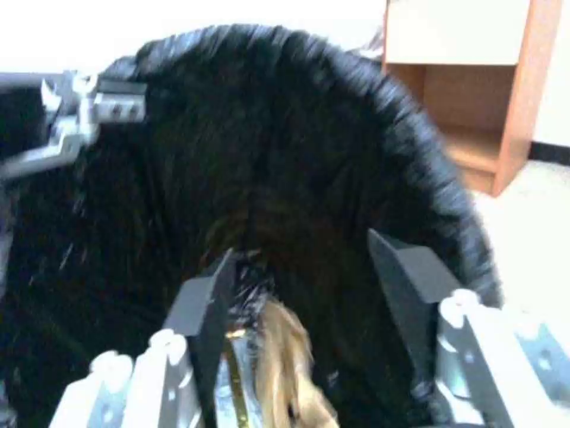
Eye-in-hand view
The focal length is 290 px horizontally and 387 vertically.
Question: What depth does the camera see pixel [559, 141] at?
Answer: 93.0 centimeters

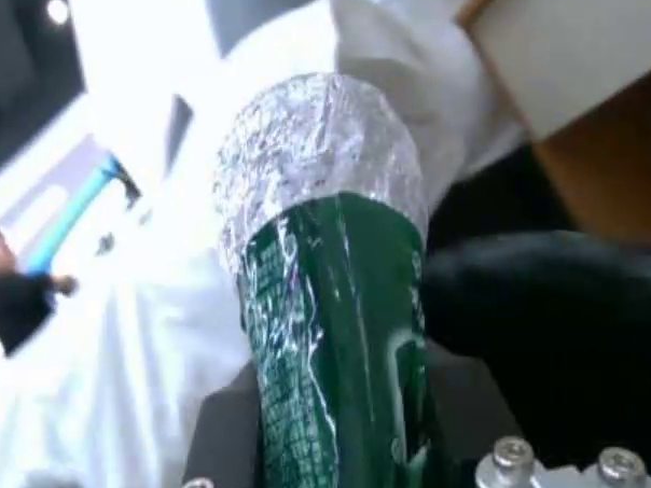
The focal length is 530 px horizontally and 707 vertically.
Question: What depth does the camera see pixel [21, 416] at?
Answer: 49.6 centimeters

